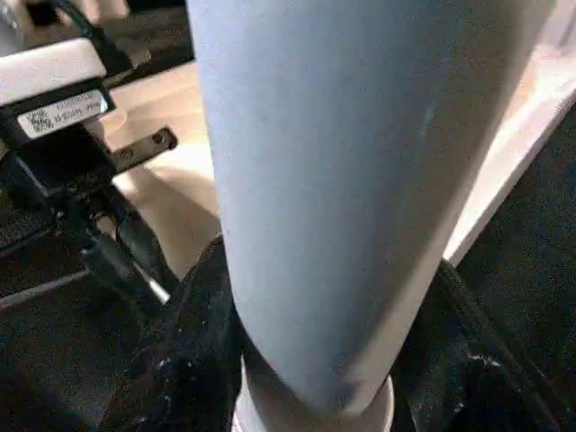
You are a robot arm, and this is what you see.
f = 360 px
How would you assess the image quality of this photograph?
The image is rather soft and grainy, with fine detail lost in the dark areas.
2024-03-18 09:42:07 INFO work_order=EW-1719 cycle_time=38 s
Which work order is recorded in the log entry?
EW-1719
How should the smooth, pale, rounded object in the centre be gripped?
Firmly and evenly from opposite sides.
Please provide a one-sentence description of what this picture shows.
A large, smooth, pale tapered cylindrical object fills the centre of a close-up view between dark gripper parts, with a black and white device bearing a label at the left.
Can you measure the leg near [343, 181] to pixel [464, 373]?
4.4 centimetres
